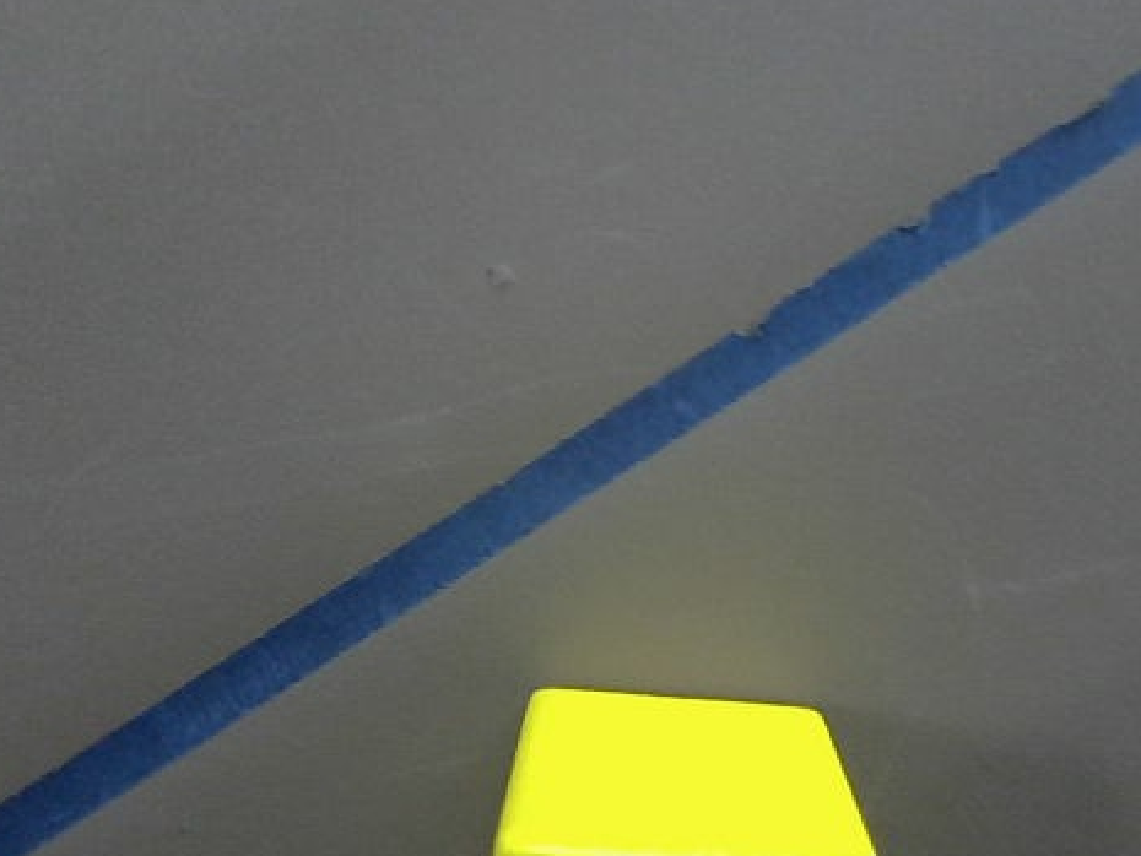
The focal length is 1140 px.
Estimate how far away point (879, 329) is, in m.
0.19
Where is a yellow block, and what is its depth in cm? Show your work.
Pixel: (685, 849)
Opposite edges: (496, 840), (867, 840)
Size in pixels = 867 - 496 = 371 px
Actual size ~ 4.9 cm
Distance from the camera = focal length * actual size / size in pixels = 1140 * 4.9 / 371 = 15.1 cm
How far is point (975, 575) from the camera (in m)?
0.19
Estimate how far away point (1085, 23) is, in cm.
18.0
